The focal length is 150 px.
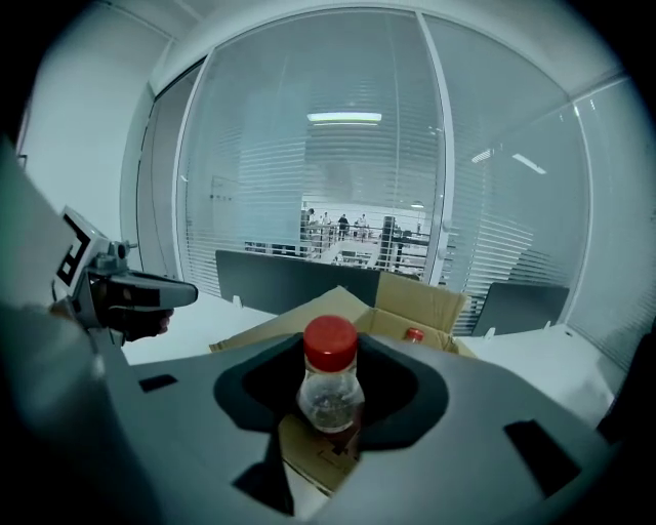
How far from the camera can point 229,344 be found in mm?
167

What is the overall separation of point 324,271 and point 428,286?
0.326 m

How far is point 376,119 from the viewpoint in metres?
0.414

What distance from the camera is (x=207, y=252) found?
26.97 inches

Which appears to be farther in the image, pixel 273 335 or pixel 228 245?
pixel 228 245

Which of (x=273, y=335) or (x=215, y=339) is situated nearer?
(x=273, y=335)

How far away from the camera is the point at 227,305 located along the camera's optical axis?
0.613m

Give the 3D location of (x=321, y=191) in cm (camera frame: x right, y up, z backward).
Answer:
(-3.2, 23.8, -52.7)

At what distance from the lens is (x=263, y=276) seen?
561 millimetres

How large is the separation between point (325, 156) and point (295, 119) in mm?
205

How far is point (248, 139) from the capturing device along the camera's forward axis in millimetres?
515

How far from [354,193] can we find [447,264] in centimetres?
40.6

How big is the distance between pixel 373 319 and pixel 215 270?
77.3 centimetres

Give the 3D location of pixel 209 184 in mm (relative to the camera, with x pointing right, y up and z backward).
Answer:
(-585, 357, -595)

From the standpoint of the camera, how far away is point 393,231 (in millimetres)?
509

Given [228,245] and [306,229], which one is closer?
[306,229]

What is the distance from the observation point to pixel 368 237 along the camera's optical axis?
533mm
